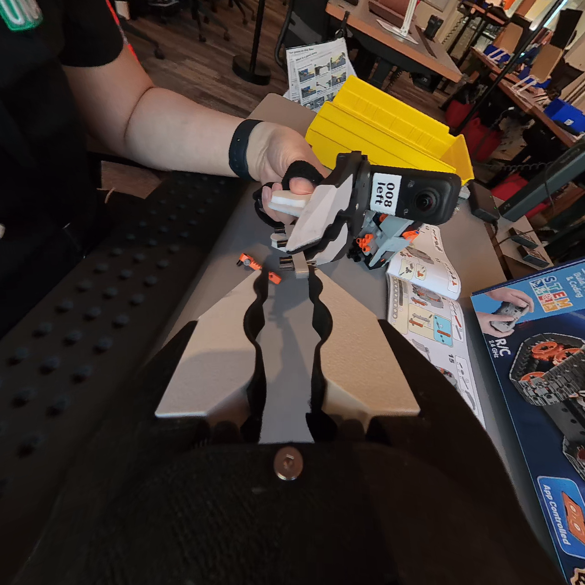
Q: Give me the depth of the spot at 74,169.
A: 22.9 cm, roughly.
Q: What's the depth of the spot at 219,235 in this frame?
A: Estimated at 29.3 cm.
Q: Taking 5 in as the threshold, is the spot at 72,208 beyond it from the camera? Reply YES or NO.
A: YES
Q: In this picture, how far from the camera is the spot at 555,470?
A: It's roughly 23.1 cm from the lens.
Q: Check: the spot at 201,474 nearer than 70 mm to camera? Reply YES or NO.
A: YES
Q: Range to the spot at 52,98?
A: I'd estimate 19.6 cm.
